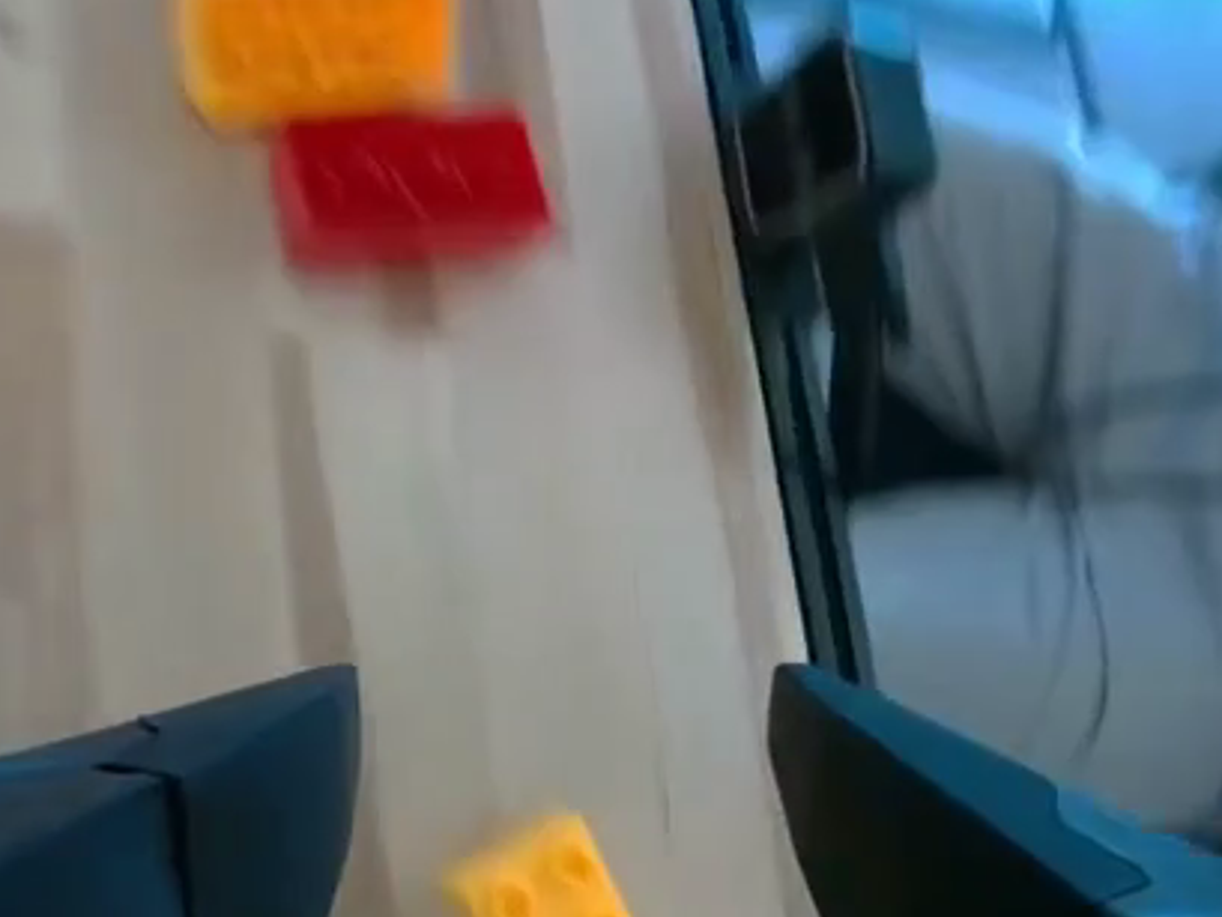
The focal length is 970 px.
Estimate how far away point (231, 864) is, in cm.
7.0
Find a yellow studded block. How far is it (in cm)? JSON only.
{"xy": [536, 891], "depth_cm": 20.5}
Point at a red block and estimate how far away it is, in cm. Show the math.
Pixel: (401, 189)
Opposite edges: (277, 199), (539, 175)
Span in the image = √((539 - 277)² + (199 - 175)²) = 263 px
True span ≈ 6.5 cm
Distance = focal length · true span / span in the image = 970 · 6.5 / 263 = 24.0 cm
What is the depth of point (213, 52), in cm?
22.0
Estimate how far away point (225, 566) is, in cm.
21.7
